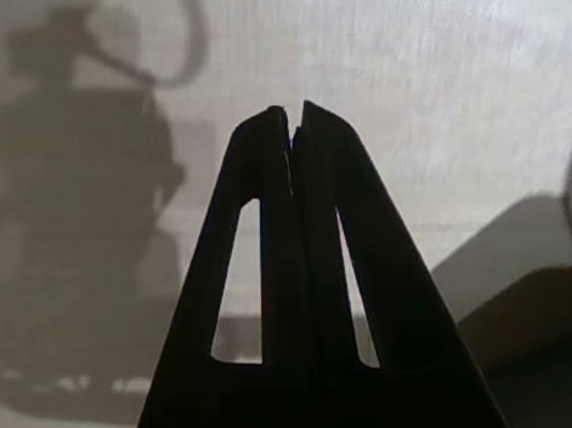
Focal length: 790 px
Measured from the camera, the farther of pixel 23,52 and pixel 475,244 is pixel 475,244.
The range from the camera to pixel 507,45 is 49 centimetres.
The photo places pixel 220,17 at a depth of 47 centimetres.
